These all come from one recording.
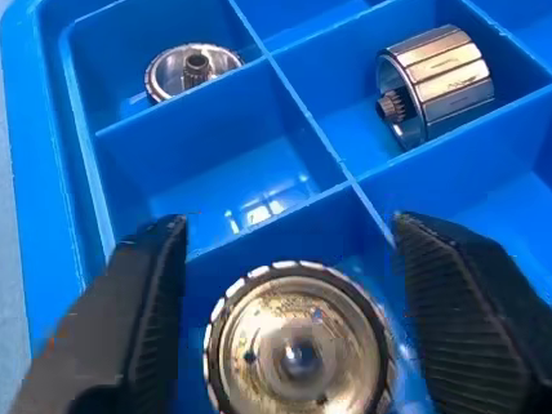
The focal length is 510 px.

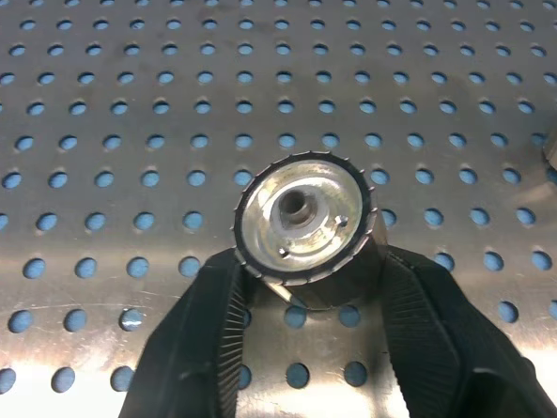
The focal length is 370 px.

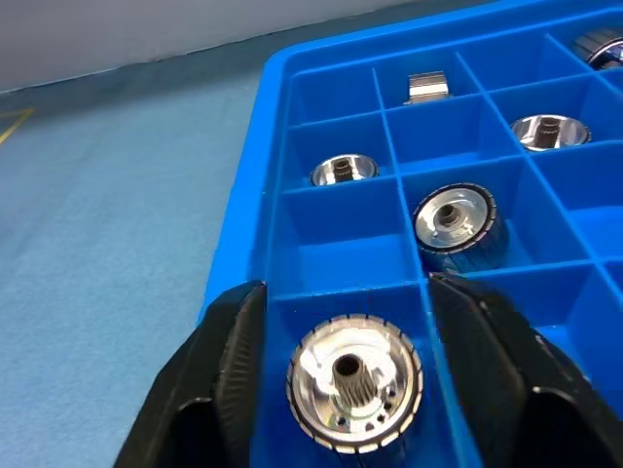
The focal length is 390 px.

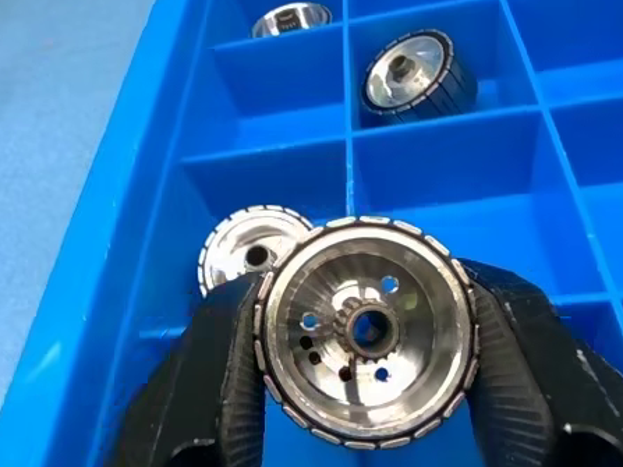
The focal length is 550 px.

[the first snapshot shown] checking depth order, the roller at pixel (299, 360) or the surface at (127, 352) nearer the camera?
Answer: Closer: the surface at (127, 352)
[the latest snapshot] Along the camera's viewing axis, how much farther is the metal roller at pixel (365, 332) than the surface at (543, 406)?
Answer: I'd say 1.3 inches.
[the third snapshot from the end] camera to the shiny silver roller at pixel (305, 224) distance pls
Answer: Its depth is about 3.5 inches.
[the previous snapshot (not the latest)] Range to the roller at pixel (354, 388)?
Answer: It's 4.4 inches away.
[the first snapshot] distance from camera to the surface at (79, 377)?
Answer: Somewhere near 2.4 inches.
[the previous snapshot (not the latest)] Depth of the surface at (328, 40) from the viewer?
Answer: 8.9 inches.
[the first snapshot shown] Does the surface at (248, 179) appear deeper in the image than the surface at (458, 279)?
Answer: Yes
